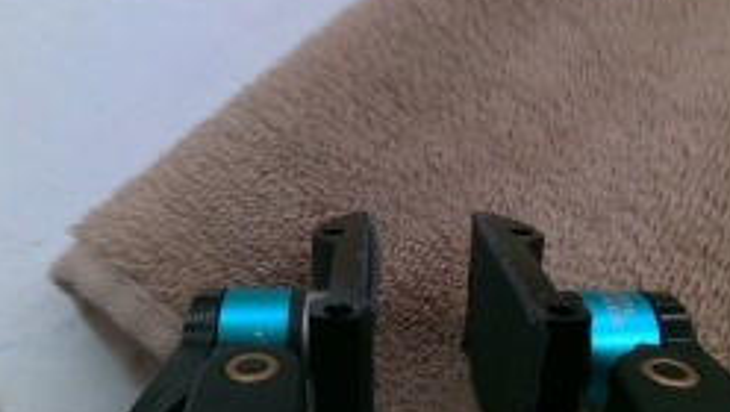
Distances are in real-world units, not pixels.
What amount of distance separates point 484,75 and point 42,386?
4.35 inches

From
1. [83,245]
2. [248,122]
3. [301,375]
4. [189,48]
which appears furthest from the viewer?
[189,48]

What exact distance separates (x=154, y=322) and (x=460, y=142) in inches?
2.74

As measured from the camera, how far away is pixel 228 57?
5.99 inches

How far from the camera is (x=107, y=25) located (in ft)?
0.512

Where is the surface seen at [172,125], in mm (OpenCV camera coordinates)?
(-42, -18, 141)

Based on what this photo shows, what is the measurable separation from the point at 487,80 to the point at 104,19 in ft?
0.306

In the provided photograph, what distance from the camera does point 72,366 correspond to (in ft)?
0.375

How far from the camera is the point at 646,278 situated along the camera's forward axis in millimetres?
108

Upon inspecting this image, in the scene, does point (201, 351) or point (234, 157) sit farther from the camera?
point (234, 157)

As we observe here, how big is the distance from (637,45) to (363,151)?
0.078 metres

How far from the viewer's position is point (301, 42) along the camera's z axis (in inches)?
5.95

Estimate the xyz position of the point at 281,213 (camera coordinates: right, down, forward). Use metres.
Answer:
(-0.015, 0.001, 0.116)

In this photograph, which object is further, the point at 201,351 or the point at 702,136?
the point at 702,136

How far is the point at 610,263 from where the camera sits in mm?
110

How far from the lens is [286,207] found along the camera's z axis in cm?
11.7

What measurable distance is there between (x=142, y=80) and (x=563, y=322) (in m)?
0.113

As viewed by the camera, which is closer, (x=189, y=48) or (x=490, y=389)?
(x=490, y=389)

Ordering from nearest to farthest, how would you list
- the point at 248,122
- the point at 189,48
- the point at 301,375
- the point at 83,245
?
the point at 301,375 → the point at 83,245 → the point at 248,122 → the point at 189,48

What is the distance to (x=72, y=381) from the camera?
11.3 cm

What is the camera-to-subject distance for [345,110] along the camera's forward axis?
0.136 m

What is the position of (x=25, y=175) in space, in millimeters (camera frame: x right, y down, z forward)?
(-72, -6, 134)
